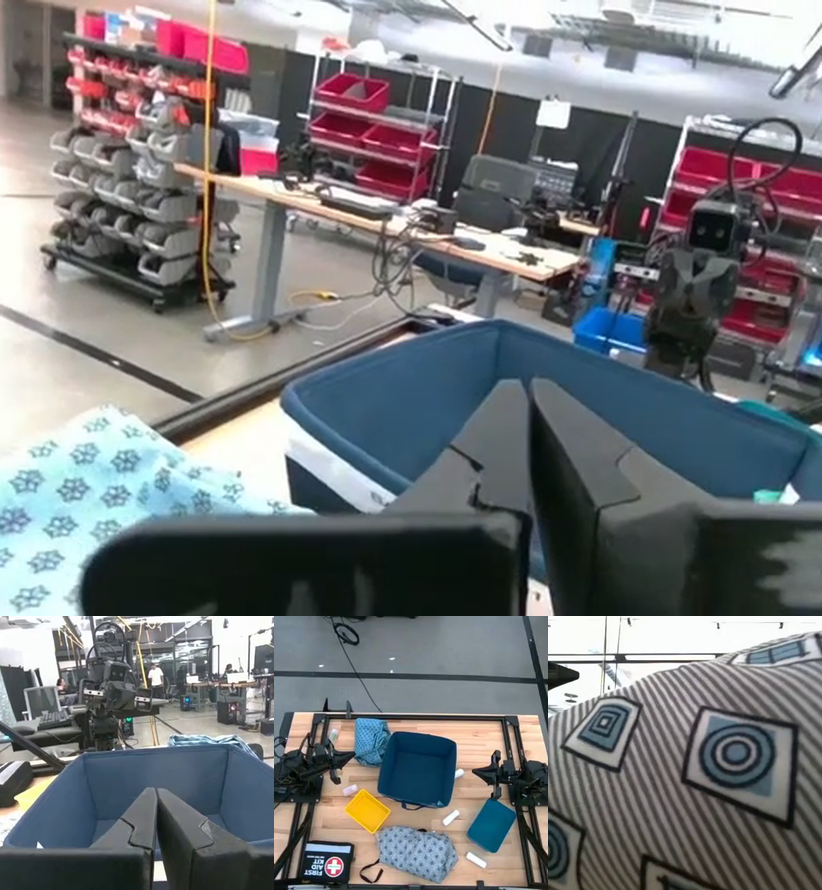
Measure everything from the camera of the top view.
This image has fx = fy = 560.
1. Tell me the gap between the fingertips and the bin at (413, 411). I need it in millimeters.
It's 302 mm.
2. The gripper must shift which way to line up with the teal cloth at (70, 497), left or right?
Left, I think.
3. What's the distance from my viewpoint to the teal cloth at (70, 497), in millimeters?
About 218 mm.
